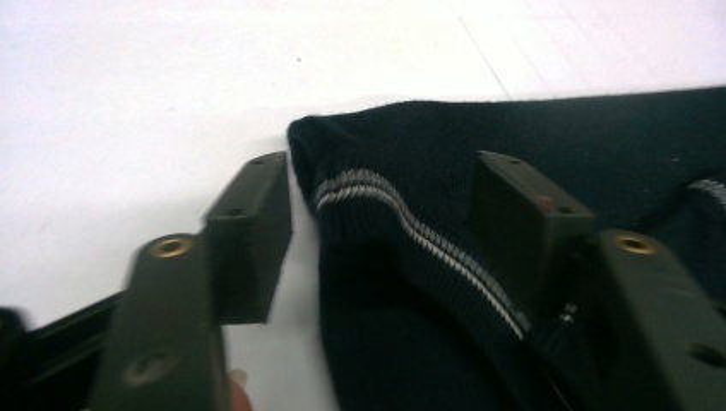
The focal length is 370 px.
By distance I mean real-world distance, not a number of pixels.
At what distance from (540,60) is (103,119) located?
0.798ft

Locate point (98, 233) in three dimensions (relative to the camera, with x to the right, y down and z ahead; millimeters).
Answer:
(-92, 10, 128)

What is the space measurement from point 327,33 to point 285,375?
0.580ft

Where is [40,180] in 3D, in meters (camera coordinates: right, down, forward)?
(-0.117, -0.009, 0.134)

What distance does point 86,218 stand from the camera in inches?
5.13

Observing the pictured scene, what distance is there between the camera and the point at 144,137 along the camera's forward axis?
0.495 feet

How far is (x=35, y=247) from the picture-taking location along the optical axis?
4.83 inches

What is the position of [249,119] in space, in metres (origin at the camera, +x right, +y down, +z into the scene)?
(-0.050, -0.038, 0.166)

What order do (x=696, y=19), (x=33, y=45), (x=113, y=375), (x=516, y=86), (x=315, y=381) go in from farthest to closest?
(x=696, y=19) → (x=516, y=86) → (x=33, y=45) → (x=315, y=381) → (x=113, y=375)

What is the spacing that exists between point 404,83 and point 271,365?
152 millimetres

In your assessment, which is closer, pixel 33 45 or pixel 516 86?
pixel 33 45

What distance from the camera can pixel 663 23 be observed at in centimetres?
29.8

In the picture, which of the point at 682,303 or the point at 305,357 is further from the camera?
the point at 305,357

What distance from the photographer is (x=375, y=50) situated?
20.9 centimetres

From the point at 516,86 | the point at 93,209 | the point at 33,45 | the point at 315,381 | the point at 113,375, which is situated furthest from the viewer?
the point at 516,86

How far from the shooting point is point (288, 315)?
0.115 meters

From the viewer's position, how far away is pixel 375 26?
8.68 inches

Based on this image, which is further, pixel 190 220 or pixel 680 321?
pixel 190 220

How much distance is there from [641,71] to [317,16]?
223mm

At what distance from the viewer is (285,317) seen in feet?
0.382

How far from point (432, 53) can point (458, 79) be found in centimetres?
2.3

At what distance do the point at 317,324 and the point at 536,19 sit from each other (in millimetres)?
264

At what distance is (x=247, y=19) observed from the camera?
20.1 centimetres
